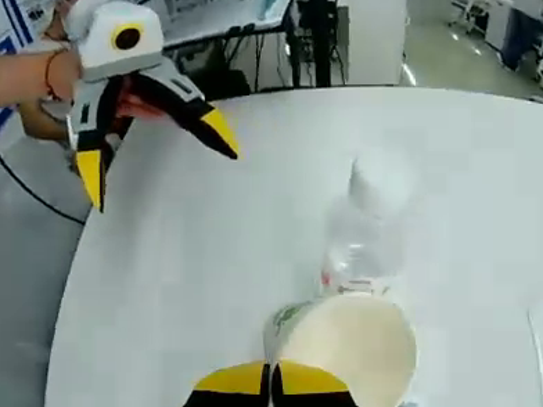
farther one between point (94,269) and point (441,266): Point (94,269).
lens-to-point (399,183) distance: 128 mm.
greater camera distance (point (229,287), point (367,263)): Point (229,287).
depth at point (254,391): 80 mm.
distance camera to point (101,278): 309 mm.
